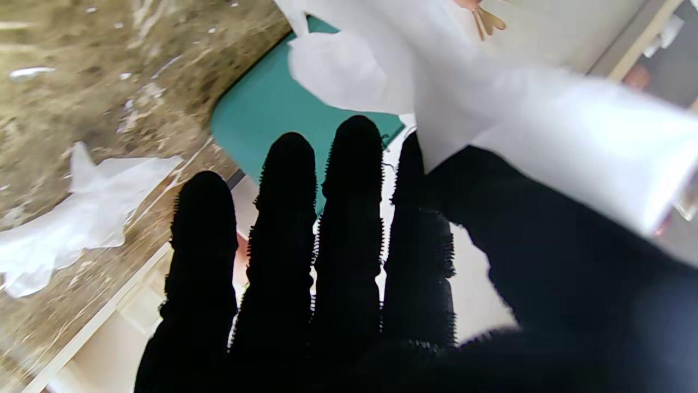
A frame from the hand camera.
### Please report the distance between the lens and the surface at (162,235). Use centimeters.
46.8 centimeters, roughly.

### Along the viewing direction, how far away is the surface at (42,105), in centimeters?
14.9 centimeters, roughly.

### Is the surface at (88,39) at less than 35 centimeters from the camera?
Yes

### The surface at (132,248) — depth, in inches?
The depth is 16.2 inches.

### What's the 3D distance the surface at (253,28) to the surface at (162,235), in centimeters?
Close to 36.5 centimeters.

